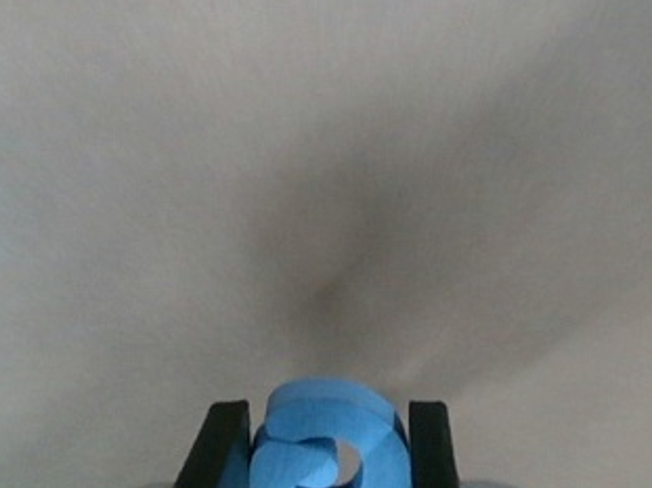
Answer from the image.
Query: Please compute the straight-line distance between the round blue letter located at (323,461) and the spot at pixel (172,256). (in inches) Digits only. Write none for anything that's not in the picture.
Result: 2
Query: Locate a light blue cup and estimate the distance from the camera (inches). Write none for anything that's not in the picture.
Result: none
